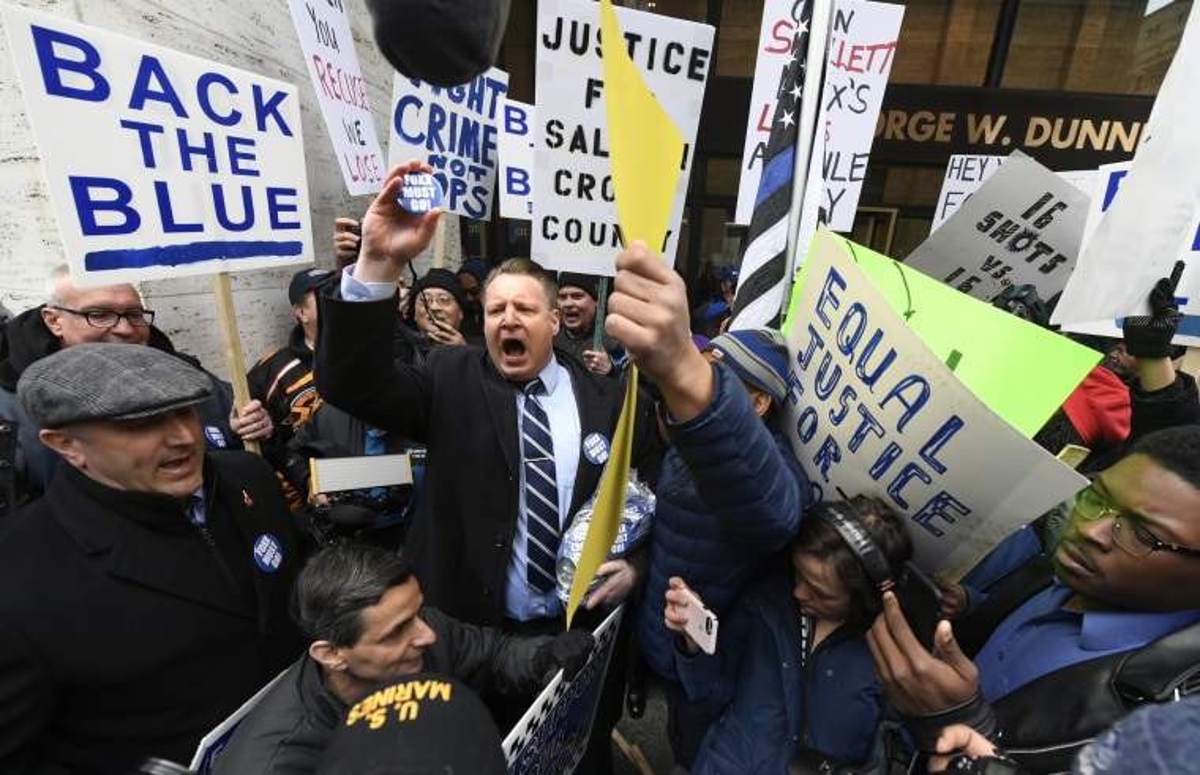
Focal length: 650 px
Q: Not the length, the width: how wide is the black suit jacket located at column 460, row 445? Use meters.
A: roughly 0.577 metres
Q: Out of the black suit jacket located at column 460, row 445 and the gray flat cap located at column 108, row 384, which is closer in?
A: the gray flat cap
